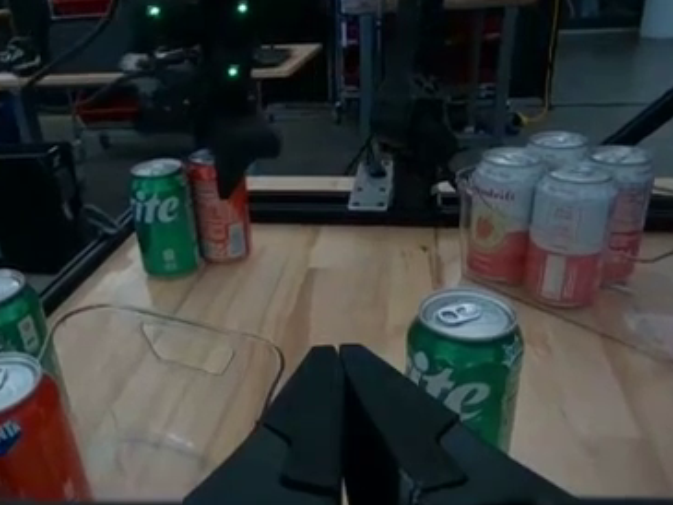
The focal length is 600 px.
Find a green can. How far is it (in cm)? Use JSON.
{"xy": [465, 347], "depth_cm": 32.0}
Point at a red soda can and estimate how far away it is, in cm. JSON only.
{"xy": [576, 190], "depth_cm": 50.6}
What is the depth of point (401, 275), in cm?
63.8
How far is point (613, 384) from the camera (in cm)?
45.9
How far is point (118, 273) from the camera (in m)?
0.692
